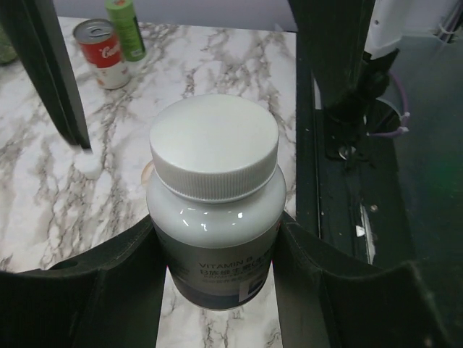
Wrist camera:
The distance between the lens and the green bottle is 20.6 in.
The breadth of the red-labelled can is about 2.4 in.
